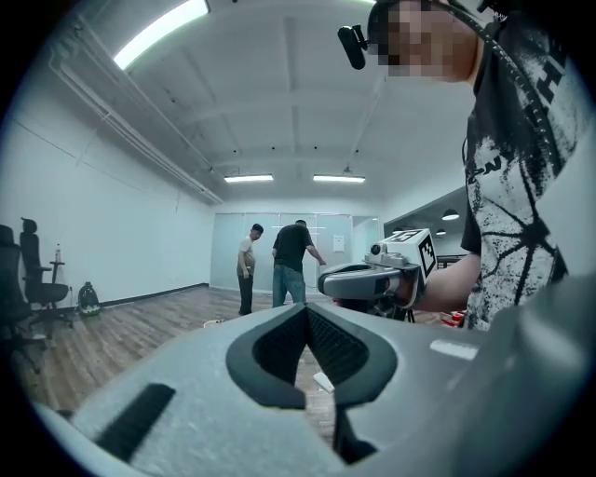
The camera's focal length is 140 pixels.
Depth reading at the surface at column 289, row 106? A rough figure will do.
around 2.1 meters
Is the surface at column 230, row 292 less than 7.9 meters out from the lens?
yes
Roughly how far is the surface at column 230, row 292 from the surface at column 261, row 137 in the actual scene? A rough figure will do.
around 4.2 meters
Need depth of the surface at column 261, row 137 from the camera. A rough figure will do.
around 2.9 meters
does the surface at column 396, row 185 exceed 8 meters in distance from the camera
no
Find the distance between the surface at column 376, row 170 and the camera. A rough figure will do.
around 3.7 meters
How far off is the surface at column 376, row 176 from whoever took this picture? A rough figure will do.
around 4.0 meters
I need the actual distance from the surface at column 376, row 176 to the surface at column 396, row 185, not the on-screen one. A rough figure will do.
around 0.8 meters
